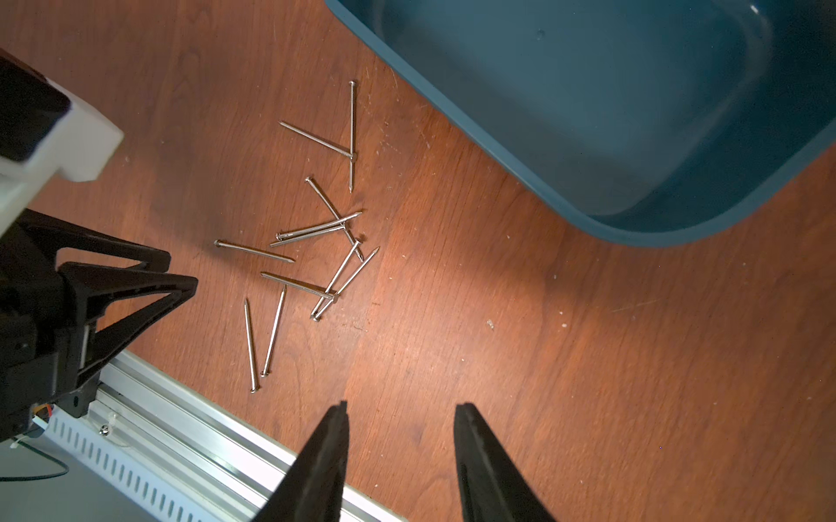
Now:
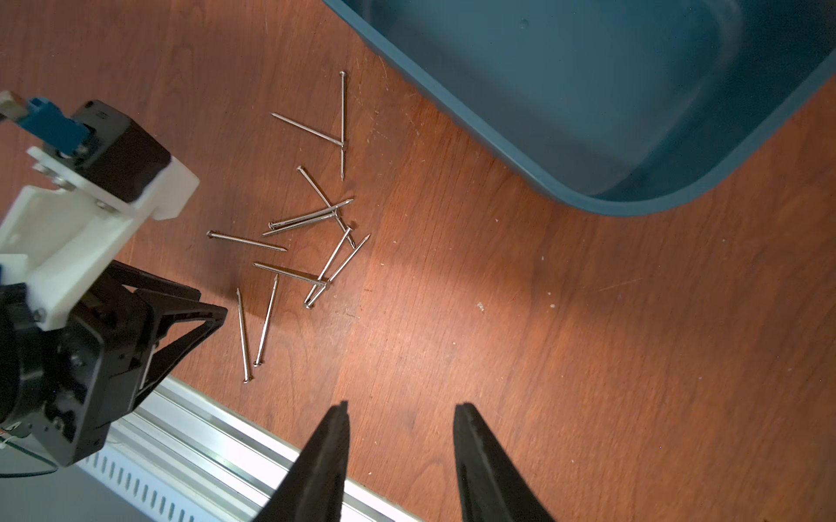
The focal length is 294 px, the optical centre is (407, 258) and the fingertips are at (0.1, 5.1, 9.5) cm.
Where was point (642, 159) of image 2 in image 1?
[662, 178]
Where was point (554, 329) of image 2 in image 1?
[565, 349]
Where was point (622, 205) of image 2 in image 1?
[635, 235]
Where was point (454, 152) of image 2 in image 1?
[466, 165]
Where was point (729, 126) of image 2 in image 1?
[758, 152]
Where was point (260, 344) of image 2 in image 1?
[267, 354]
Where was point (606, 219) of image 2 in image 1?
[619, 245]
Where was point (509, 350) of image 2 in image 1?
[518, 368]
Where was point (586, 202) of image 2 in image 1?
[597, 228]
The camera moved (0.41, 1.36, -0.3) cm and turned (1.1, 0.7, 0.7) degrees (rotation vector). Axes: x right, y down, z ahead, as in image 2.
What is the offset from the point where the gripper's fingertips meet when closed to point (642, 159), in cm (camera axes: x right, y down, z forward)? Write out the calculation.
Match in image 1: (662, 178)
Lens distortion: small, but non-square pixels can throw off triangulation
Depth by eye ≈ 17.2 cm
Right of the camera ≈ 13.8 cm
Down from the camera ≈ -5.4 cm
Offset = (right, down, depth) - fingertips = (13.8, -5.4, 17.2) - (0.1, 5.1, 9.5) = (13.7, -10.5, 7.7) cm
Between the fingers? no
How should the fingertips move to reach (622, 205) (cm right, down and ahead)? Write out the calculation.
Match in image 1: (635, 235)
Lens distortion: small, but non-square pixels can throw off triangulation
Depth by eye ≈ 12.3 cm
Right of the camera = (x - centre x) × depth / focal length = (622 - 407) × 12.3 / 294 = 9.0 cm
Down from the camera = (y - centre y) × depth / focal length = (205 - 258) × 12.3 / 294 = -2.2 cm
Offset = (right, down, depth) - fingertips = (9.0, -2.2, 12.3) - (0.1, 5.1, 9.5) = (8.9, -7.3, 2.8) cm
Between the fingers? no
